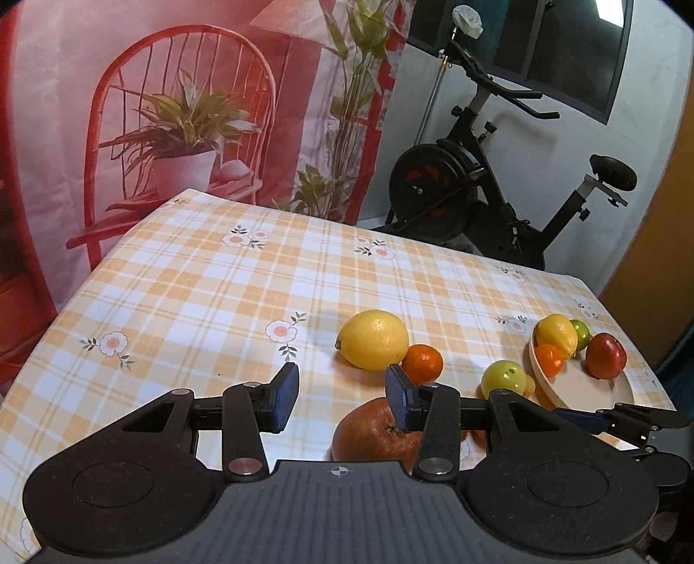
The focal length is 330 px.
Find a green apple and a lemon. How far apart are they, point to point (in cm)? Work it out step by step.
Green apple: pixel (507, 375), depth ≈ 27.4 cm
Lemon: pixel (374, 339), depth ≈ 27.2 cm
Offset across the image ≈ 13.6 cm
Depth offset = 27.4 - 27.2 = 0.2 cm
Straight-line distance = √(offset across the image² + depth offset²) = √(13.6² + 0.2²) = 13.6 cm
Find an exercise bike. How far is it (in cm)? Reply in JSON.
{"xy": [437, 204], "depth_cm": 140.5}
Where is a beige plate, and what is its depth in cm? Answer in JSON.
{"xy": [572, 388], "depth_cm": 32.0}
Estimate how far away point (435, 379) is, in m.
0.286
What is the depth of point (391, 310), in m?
0.380
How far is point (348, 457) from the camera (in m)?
0.189
